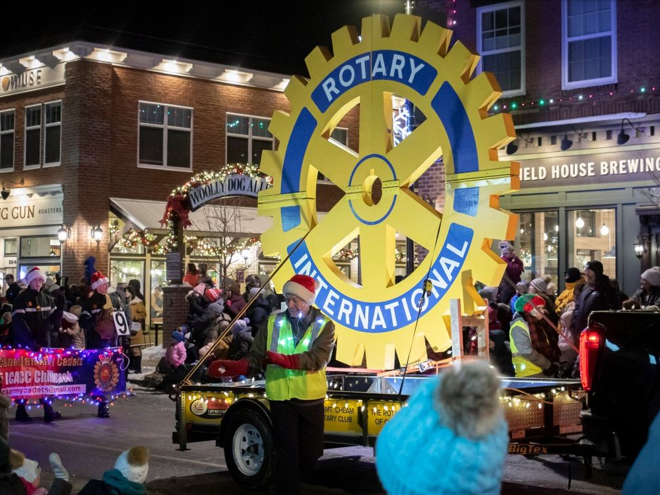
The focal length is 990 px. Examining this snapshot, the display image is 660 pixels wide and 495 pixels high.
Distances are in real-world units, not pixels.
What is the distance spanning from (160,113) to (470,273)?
20.4 metres

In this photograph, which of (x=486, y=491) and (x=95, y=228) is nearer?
(x=486, y=491)

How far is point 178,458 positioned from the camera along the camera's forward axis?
1079cm

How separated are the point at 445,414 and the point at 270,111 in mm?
27613

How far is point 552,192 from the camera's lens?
62.0ft

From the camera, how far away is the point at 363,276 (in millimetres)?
10613

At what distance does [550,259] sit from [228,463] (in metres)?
11.6

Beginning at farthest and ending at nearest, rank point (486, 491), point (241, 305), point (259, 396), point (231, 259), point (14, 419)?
point (231, 259), point (241, 305), point (14, 419), point (259, 396), point (486, 491)

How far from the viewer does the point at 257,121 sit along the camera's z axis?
30293 millimetres

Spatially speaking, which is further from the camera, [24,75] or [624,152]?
[24,75]

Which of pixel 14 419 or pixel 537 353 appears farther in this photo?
pixel 14 419

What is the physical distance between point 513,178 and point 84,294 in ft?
36.7

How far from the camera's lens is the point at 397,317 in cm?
1016

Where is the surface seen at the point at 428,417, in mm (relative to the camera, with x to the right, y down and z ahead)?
(361, 622, 3617)

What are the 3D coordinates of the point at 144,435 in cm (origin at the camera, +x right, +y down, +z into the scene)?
(-236, 239, 1253)

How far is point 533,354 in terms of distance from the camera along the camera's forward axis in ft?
34.3

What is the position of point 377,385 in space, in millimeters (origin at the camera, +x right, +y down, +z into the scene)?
(483, 1416, 10114)

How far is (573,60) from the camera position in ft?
60.8

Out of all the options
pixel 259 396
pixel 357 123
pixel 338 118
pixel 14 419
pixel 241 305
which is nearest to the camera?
pixel 259 396

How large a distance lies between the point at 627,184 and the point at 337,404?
11.1 m

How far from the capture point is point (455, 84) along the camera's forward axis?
382 inches

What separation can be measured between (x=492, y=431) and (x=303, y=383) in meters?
4.21

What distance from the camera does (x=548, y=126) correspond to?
18.5 m
